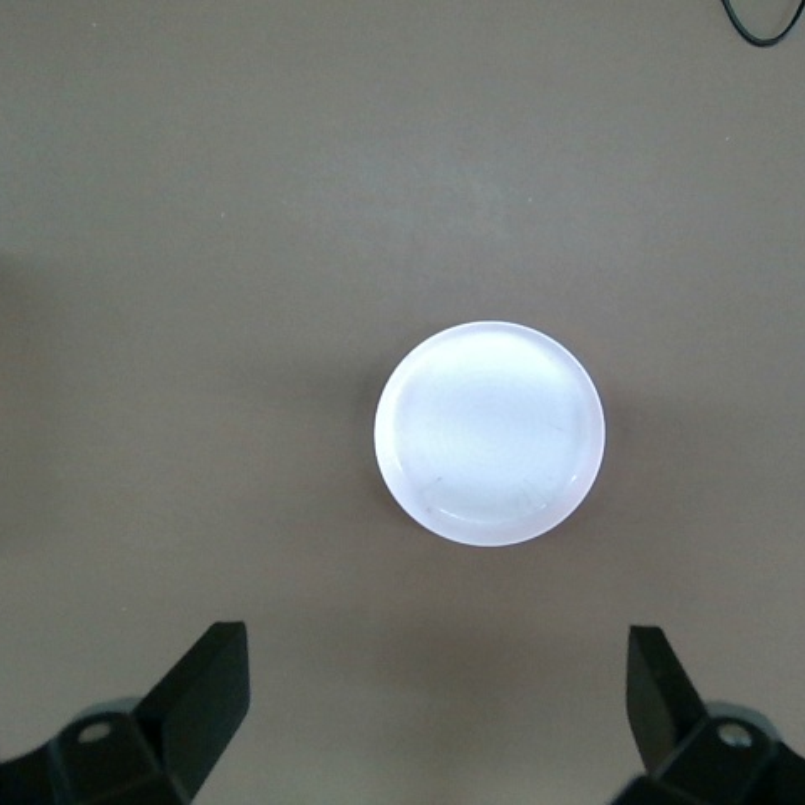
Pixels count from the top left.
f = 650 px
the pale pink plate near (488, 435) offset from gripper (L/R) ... right by 0.6 inches
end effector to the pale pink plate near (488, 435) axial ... 14.5 inches
